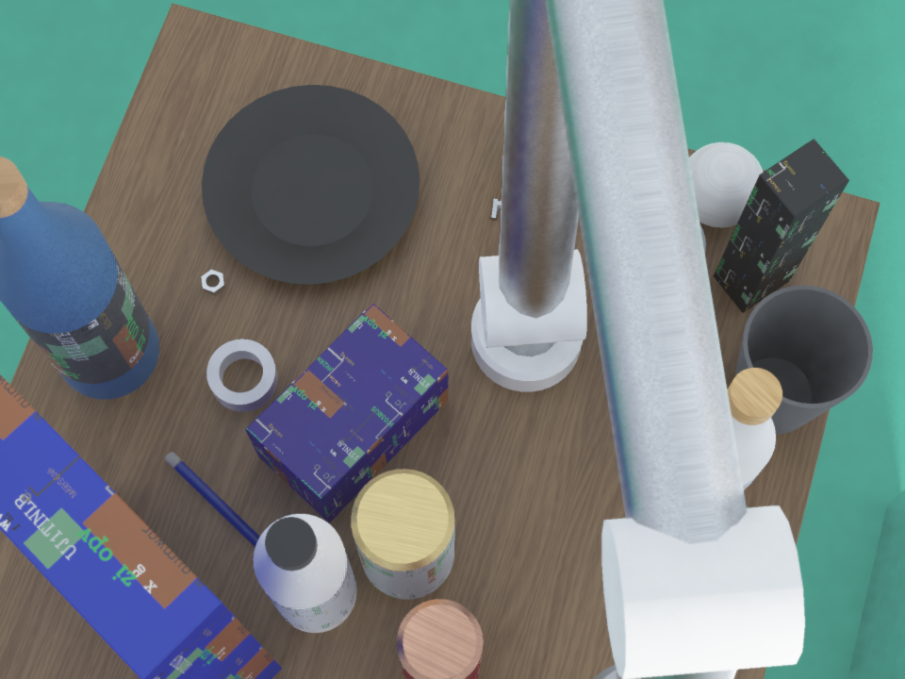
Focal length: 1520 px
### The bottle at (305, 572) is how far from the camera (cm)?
91.9

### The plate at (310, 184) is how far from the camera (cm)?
116.8

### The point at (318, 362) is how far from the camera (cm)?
104.6

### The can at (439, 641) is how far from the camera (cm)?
92.9

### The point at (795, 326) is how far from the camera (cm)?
107.5

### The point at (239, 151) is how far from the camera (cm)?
116.9

